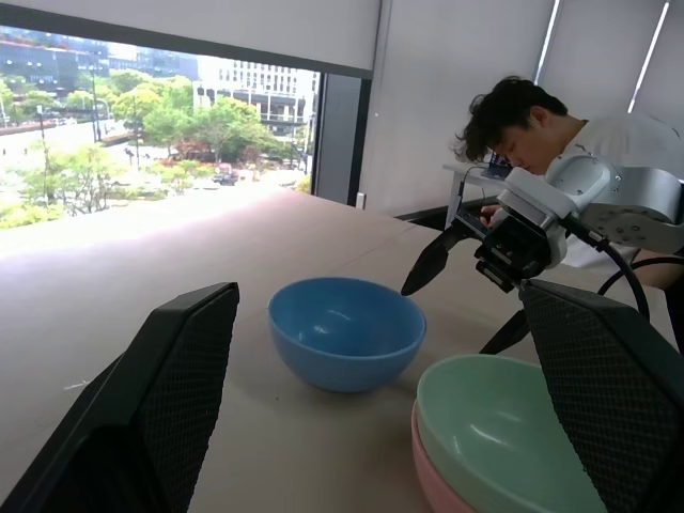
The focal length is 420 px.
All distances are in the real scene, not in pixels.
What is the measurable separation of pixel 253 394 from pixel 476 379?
0.532 ft

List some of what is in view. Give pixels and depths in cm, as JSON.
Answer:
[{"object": "pink bowl", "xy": [433, 477], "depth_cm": 20.4}]

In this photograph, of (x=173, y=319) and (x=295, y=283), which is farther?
(x=295, y=283)

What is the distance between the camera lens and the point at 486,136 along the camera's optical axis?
89.1cm

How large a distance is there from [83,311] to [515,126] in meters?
0.850

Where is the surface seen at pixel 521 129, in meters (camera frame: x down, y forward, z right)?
(-0.267, 0.888, 0.374)

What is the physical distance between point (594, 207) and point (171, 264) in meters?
0.444

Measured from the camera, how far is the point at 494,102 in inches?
35.08

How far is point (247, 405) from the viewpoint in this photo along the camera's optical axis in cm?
30.4

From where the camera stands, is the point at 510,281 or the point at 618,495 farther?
the point at 510,281

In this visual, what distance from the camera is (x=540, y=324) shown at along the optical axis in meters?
0.092

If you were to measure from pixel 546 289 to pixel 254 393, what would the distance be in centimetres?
26.9

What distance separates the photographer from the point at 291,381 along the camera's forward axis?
333 mm

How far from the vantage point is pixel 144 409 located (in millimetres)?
60

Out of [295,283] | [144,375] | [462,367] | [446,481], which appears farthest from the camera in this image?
[295,283]

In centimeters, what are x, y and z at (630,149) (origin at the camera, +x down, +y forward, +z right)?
(-21.5, 84.0, 57.6)

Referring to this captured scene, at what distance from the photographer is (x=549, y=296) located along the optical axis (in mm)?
88

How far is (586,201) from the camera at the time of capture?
0.316 meters
